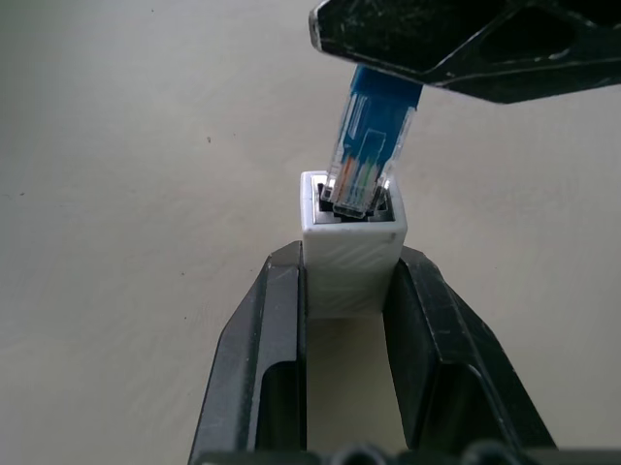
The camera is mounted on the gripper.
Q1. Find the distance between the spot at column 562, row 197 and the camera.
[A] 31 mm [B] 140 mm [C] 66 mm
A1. B

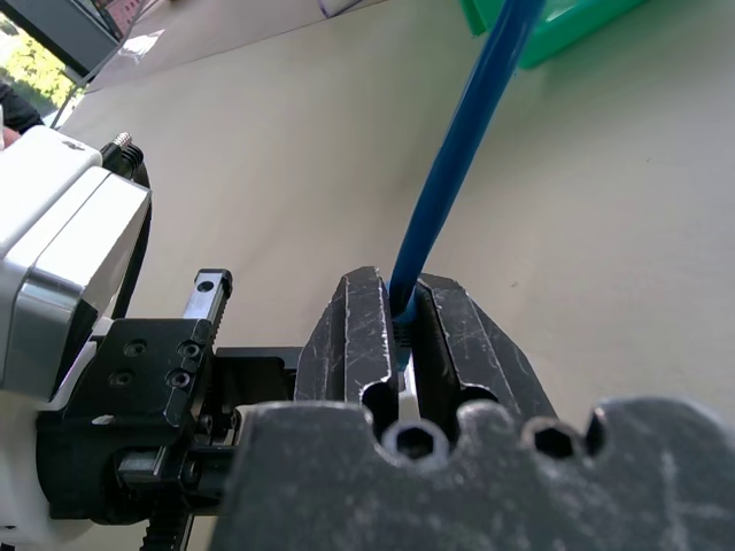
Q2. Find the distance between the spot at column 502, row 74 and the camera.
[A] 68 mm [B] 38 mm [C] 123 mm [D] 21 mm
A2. A

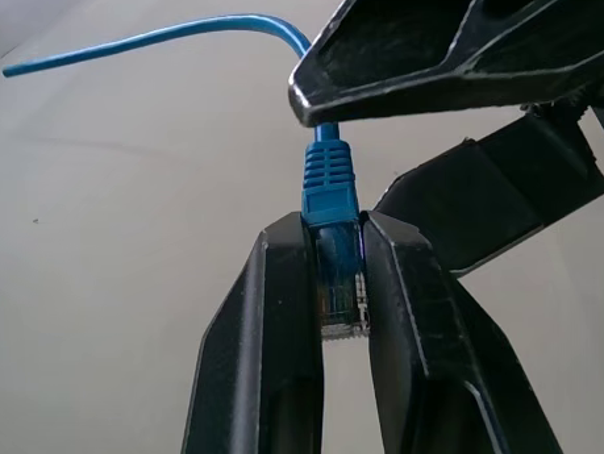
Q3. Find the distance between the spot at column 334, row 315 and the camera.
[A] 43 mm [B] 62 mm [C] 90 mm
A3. C

